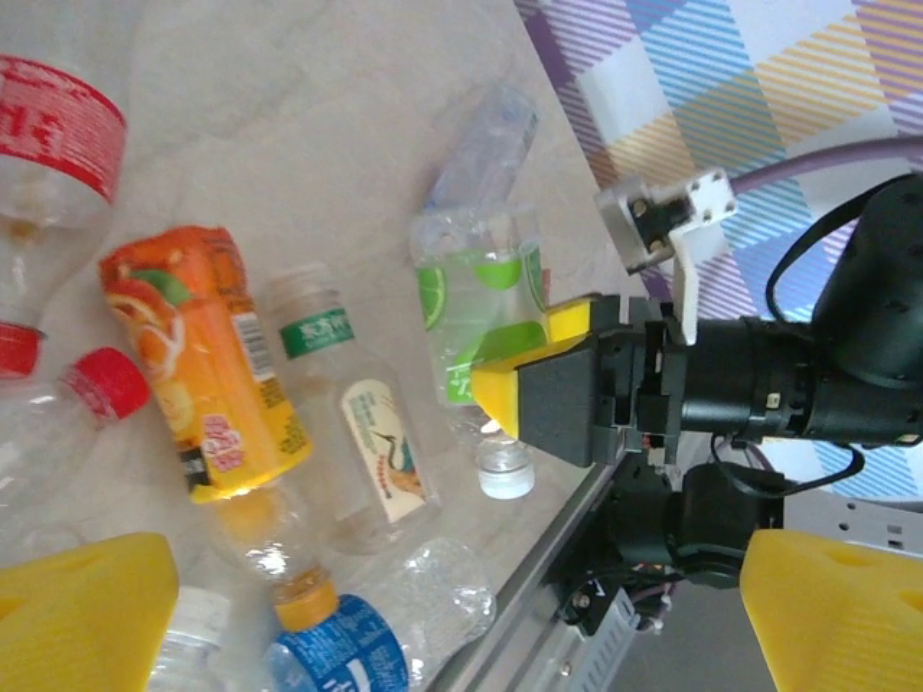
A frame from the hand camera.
The gripper must shift which way to line up with the orange bottle near (202,359), left or right?
=> Left
The gripper must shift which way to line up with the crane label near (369,431), left or right?
=> Left
The gripper must shift which way to line up with the blue-labelled bottle near (341,642), left or right?
=> Left
Looking at this photo, what's the depth of the blue-labelled bottle near (341,642) (centimeters)?
=> 27.4 cm
